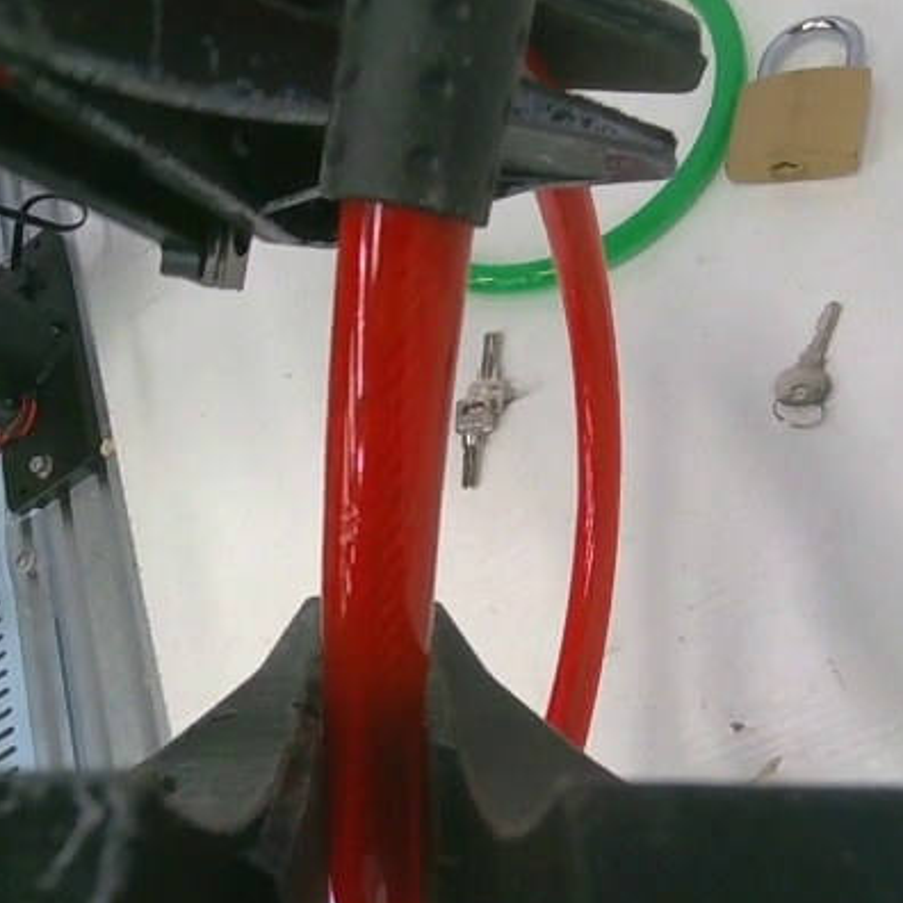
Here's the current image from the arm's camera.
[request] Do you know how wide the lock at (801, 126) is? No need to be exact. Tell me briefly.
[reply] The lock at (801, 126) is roughly 0.05 m across.
[request] How far do you reckon the lock at (801, 126) is from the silver key at (801, 388)? No need to be exact. Use a full sentence.
[reply] From the lock at (801, 126) to the silver key at (801, 388) it is 0.10 m.
[request] Out of the silver key at (801, 388) and the small stiff key at (486, 400), which one is the farther away? Use a full sentence.
[reply] For the silver key at (801, 388) versus the small stiff key at (486, 400), the deeper object is the small stiff key.
[request] What's the z-distance of the lock at (801, 126) from the camera? No need to be exact. Use a full sentence.
[reply] The range from the camera to the lock at (801, 126) is 0.34 m.
